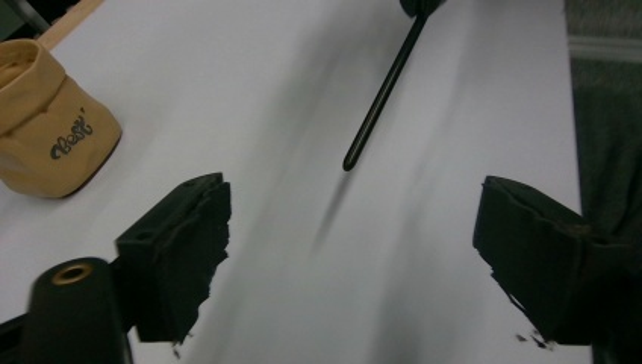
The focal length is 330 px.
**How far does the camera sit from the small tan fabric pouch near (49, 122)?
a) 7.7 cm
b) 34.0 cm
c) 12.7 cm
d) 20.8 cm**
d

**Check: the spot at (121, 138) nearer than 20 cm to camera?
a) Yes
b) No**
b

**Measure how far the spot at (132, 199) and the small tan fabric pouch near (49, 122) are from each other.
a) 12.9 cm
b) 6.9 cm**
b

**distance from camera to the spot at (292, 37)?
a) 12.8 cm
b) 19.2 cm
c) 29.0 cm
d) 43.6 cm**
c

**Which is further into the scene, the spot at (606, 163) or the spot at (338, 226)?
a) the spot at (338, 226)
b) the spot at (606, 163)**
b

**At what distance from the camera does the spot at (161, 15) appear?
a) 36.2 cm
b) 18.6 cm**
a

